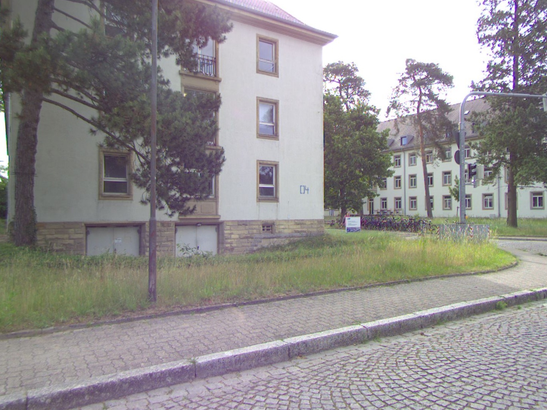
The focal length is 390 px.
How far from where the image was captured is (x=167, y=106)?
9.95 metres

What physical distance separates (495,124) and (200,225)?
71.9ft

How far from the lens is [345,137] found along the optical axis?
36.1 meters

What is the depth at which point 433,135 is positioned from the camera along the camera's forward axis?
53680 mm

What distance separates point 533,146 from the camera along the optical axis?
29.1 meters

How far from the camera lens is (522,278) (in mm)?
8900

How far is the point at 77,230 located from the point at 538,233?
26441mm

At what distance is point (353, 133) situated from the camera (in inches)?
1468

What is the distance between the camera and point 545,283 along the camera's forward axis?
8367mm

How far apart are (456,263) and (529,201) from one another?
53.0 metres

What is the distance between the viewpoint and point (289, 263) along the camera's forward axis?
845 centimetres

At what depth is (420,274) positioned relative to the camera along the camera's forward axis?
8518 mm

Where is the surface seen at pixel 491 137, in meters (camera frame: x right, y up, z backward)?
(16.25, 4.85, -30.63)

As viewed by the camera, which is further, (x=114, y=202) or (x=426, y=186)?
(x=426, y=186)

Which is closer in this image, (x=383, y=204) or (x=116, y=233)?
(x=116, y=233)

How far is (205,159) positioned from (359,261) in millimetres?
7283

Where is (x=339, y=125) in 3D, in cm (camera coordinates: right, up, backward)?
(667, 783, -4056)

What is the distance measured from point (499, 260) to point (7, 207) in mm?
17315

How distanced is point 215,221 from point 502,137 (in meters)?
20.3

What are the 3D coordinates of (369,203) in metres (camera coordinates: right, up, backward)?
(19.08, 0.42, -80.07)

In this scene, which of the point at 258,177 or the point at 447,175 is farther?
the point at 447,175

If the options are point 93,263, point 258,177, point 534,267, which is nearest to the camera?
point 93,263

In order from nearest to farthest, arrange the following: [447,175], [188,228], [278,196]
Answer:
[188,228] < [278,196] < [447,175]
